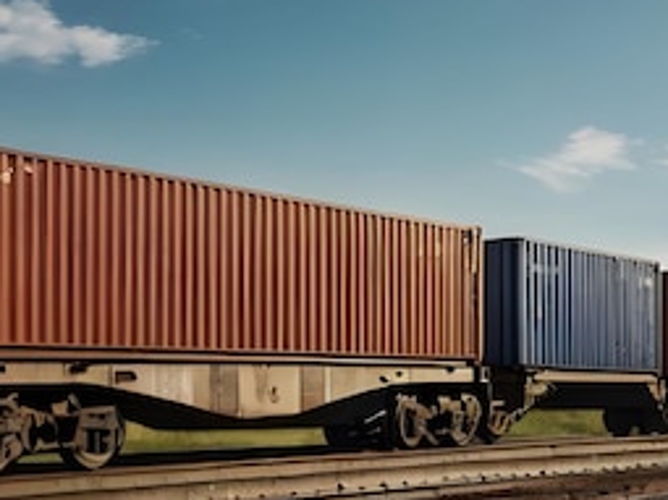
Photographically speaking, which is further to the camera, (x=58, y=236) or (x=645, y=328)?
(x=645, y=328)

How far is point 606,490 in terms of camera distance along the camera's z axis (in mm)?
15572

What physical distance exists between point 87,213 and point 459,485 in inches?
237

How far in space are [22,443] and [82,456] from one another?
915 mm

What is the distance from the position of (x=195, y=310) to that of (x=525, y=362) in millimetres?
7571

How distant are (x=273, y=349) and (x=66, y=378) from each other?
3.59 m

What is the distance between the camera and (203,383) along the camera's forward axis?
54.1 feet

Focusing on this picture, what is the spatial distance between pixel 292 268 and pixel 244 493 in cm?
437

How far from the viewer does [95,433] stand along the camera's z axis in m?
15.6

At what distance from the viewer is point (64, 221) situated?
15.1m

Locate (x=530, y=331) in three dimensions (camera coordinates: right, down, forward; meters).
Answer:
(3.53, 1.46, 22.10)

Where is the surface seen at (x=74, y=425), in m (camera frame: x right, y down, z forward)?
(-3.11, 2.12, 15.26)

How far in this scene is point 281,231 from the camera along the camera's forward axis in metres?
17.9

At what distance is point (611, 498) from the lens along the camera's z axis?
14829mm

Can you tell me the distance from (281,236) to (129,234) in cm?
275

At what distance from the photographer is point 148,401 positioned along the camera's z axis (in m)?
15.9

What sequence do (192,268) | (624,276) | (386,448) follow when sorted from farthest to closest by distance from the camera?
(624,276) → (386,448) → (192,268)

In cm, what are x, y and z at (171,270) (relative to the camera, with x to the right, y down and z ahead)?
(-207, 28, 1626)

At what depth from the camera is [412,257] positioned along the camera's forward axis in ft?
66.1

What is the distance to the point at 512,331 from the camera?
2189cm

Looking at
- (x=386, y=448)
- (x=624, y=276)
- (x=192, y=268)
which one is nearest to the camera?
(x=192, y=268)

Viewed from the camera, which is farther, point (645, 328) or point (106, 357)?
point (645, 328)
